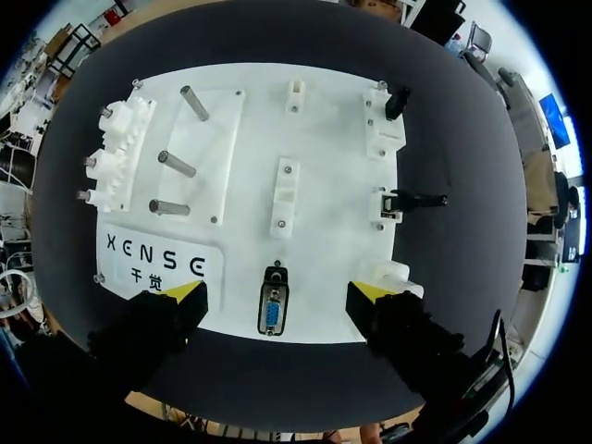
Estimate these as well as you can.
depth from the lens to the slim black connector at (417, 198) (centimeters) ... 9.5
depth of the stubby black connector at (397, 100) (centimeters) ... 10.6
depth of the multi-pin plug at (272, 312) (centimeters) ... 9.7
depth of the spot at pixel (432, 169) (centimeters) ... 15.7
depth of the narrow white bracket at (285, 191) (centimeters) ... 14.2
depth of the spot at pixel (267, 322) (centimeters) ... 9.6
